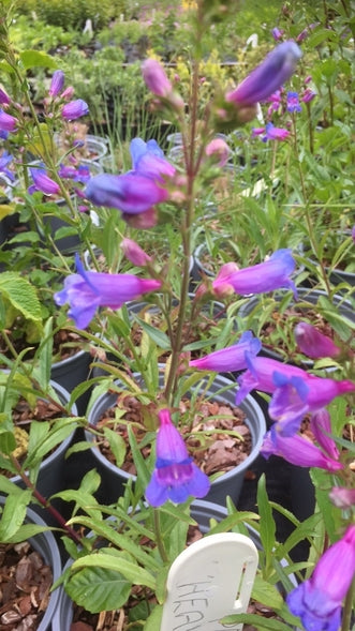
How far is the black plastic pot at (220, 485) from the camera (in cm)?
33.5
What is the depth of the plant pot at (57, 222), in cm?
77.0
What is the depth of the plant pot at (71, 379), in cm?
41.5
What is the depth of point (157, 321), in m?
0.471
